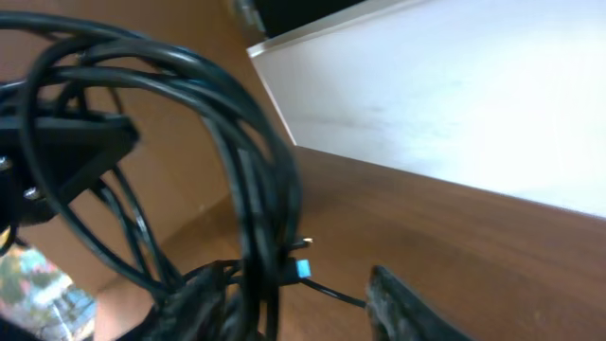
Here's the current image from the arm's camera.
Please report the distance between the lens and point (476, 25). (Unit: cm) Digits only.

43.1

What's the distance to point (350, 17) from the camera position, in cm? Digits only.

61.0

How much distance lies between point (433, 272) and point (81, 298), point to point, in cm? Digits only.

268.5

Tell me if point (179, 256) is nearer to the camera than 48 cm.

No.

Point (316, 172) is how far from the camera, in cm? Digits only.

94.6

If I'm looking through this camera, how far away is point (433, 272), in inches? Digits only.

19.5

